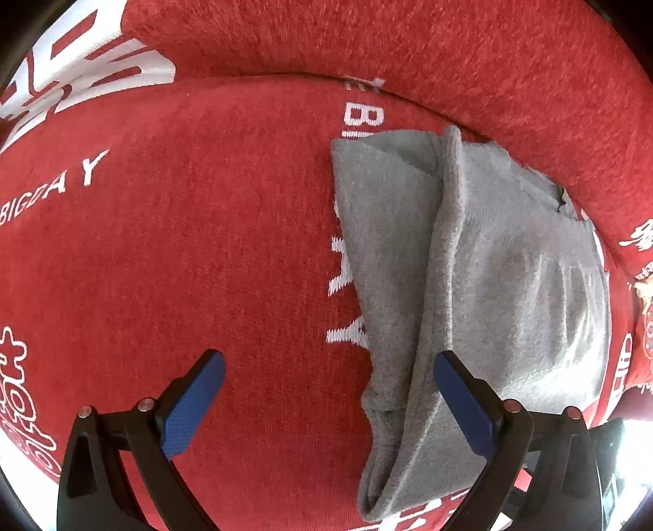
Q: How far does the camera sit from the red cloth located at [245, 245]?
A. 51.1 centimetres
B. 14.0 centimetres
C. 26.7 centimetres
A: B. 14.0 centimetres
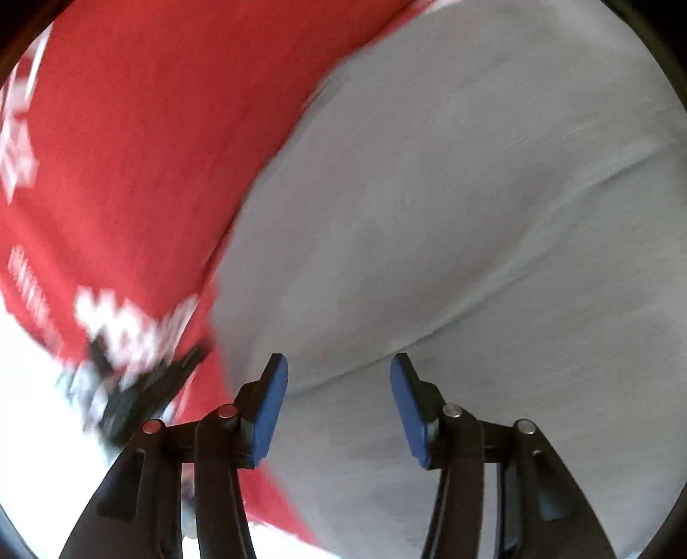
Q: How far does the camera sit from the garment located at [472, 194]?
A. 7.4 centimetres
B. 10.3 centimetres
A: B. 10.3 centimetres
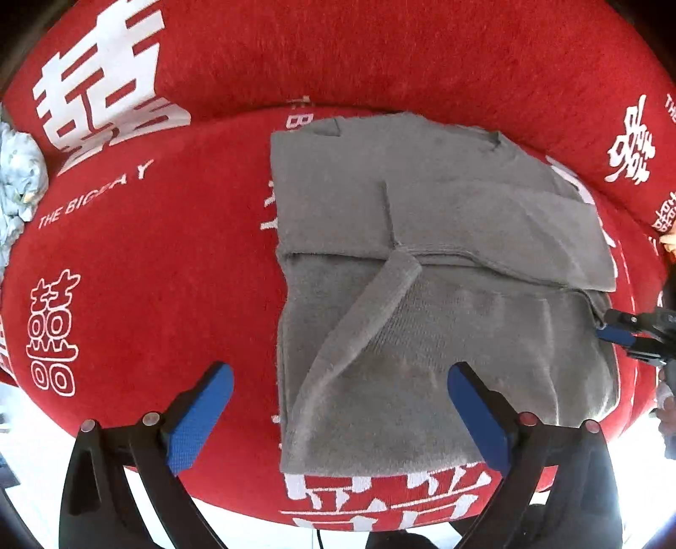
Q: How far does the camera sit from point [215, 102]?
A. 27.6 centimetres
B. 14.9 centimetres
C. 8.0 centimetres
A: A. 27.6 centimetres
